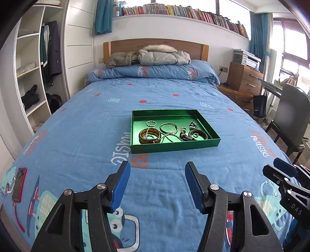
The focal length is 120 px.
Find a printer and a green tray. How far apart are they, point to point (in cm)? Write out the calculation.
Printer: pixel (246, 60), depth ≈ 116.7 cm
Green tray: pixel (174, 144), depth ≈ 35.0 cm
Offset across the image ≈ 170.5 cm
Depth offset = 116.7 - 35.0 = 81.7 cm
Total distance = sqrt(offset across the image^2 + depth offset^2) = sqrt(170.5^2 + 81.7^2) = 189.1 cm
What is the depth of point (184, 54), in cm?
120.7
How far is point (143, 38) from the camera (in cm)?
132.7
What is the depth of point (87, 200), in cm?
6.5
